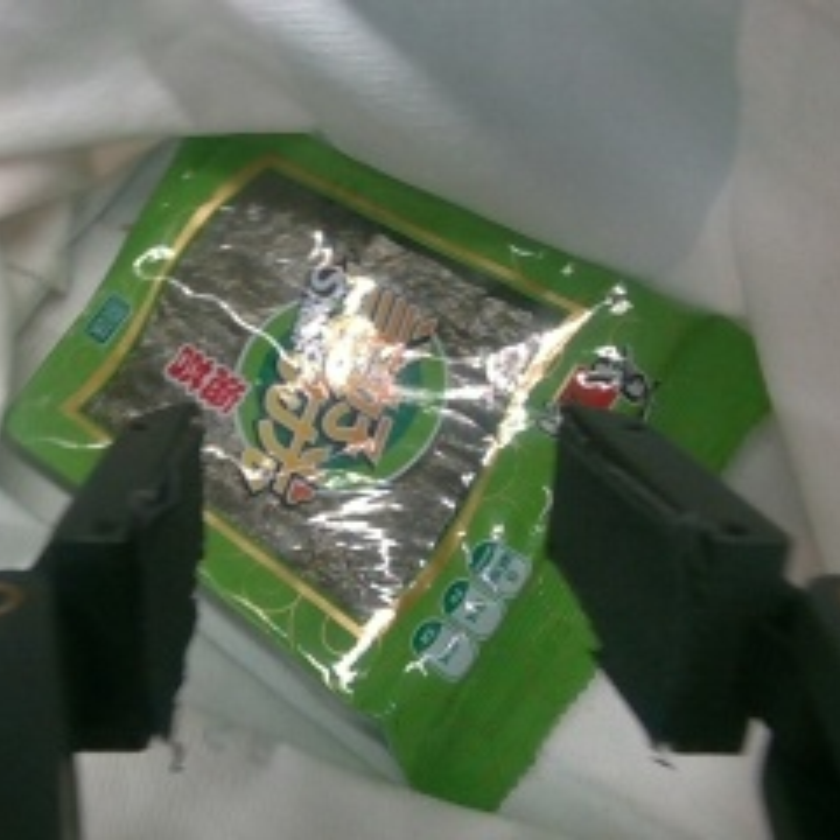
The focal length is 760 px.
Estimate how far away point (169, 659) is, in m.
0.079
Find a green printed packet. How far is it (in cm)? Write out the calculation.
Location: (379, 334)
Endpoints: (249, 616), (505, 232)
Size in the image = sqrt((505 - 249)**2 + (616 - 232)**2) = 462 px
Physical size ~ 10.2 cm
Distance from the camera = focal length * physical size / size in the image = 760 * 10.2 / 462 = 16.8 cm
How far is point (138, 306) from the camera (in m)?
0.187
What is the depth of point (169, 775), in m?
0.143
